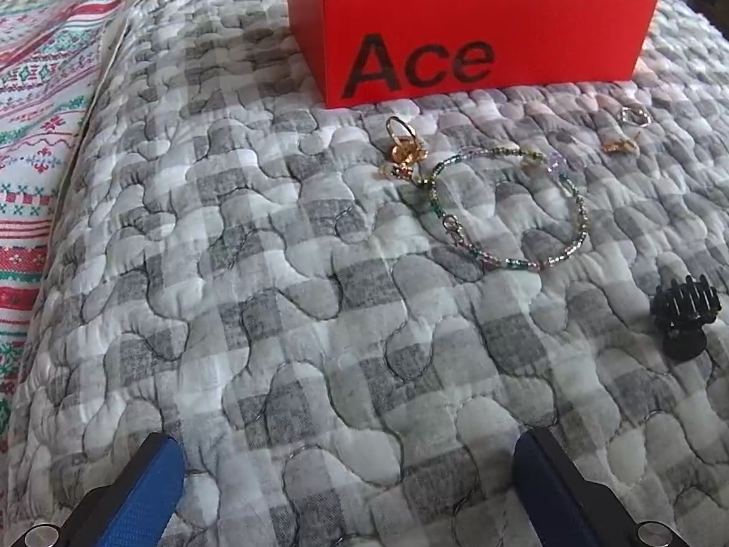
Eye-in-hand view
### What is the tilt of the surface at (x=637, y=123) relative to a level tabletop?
About 0°.

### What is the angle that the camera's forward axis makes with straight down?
About 38°.

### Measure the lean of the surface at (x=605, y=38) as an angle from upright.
About 2°.

